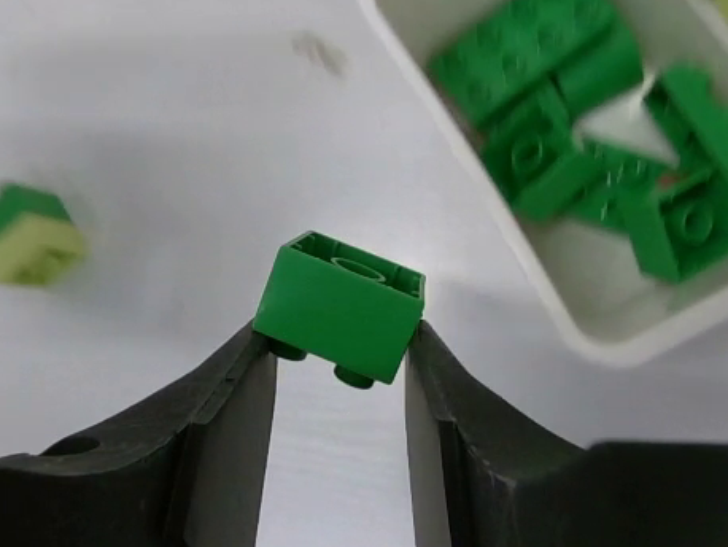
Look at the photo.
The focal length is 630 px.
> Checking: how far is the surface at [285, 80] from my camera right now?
294 mm
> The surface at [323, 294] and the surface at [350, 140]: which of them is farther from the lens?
the surface at [350, 140]
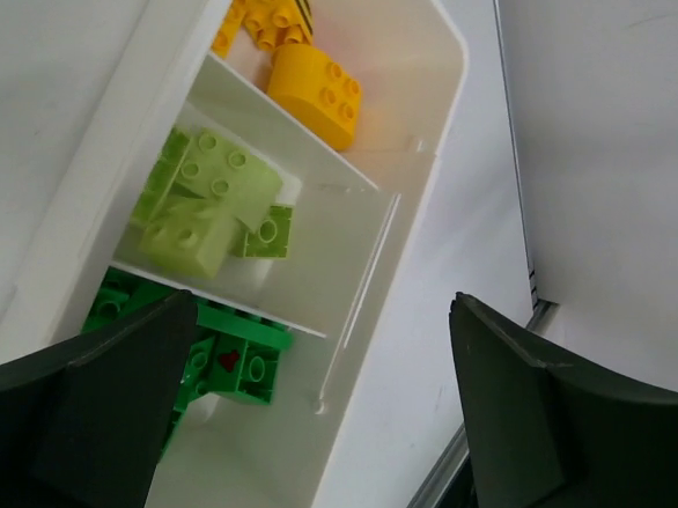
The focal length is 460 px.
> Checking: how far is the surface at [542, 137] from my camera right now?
555 mm
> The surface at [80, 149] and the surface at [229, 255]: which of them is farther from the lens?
the surface at [229, 255]
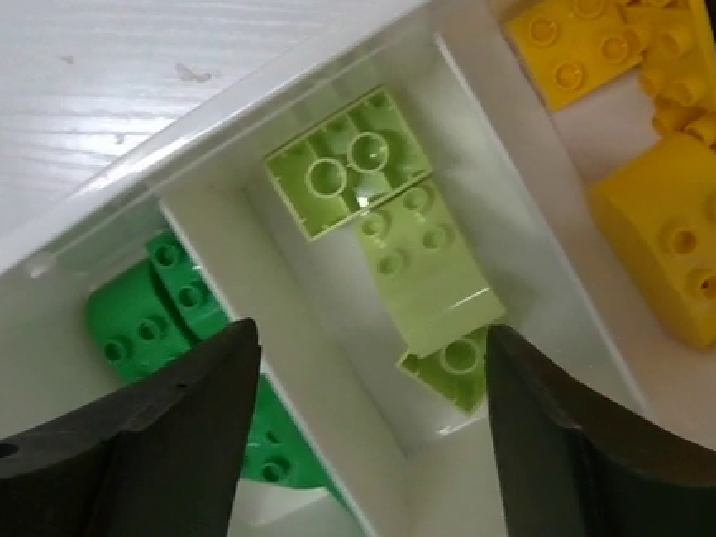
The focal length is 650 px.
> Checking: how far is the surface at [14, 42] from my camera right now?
246 mm
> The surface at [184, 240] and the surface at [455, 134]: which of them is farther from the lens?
the surface at [455, 134]
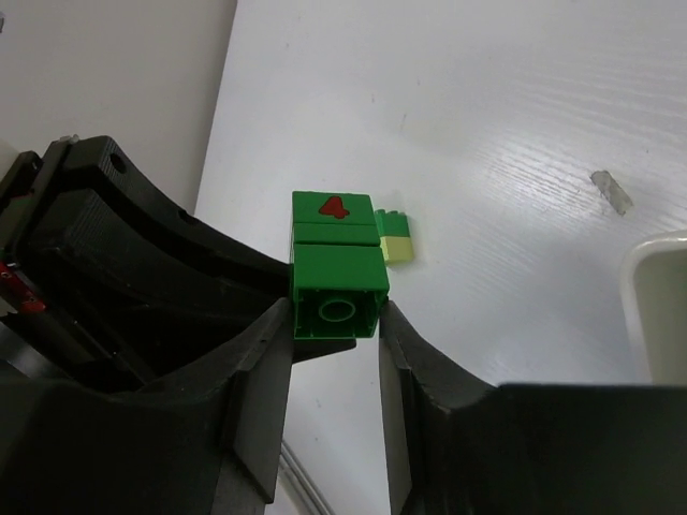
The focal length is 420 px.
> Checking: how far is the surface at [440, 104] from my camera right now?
329 mm
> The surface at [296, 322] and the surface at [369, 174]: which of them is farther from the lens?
the surface at [369, 174]
